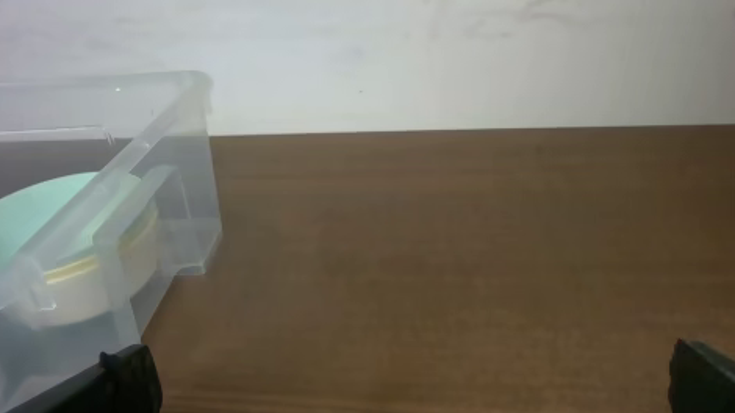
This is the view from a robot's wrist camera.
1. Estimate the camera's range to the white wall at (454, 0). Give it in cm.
about 53.3 centimeters
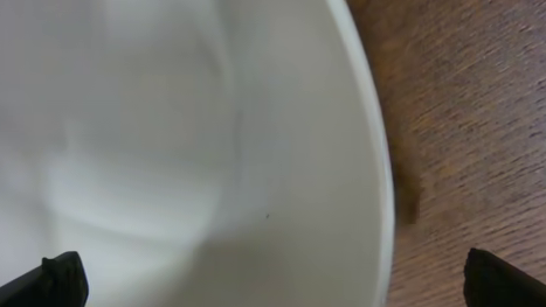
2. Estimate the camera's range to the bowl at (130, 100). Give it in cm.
about 12.3 centimeters
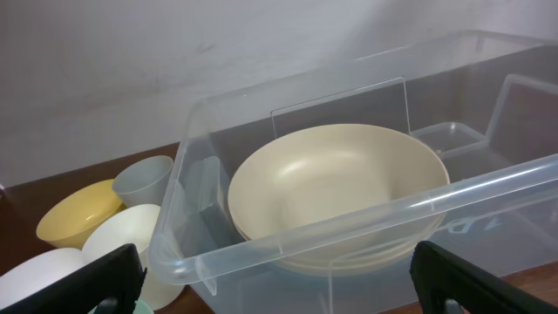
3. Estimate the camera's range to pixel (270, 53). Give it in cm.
about 55.5 centimeters
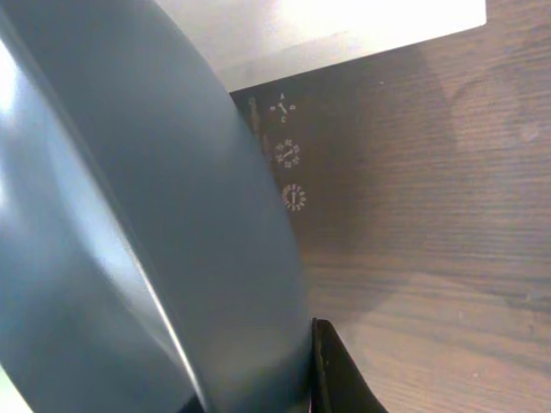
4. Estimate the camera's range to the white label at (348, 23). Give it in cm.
about 10.8 centimeters
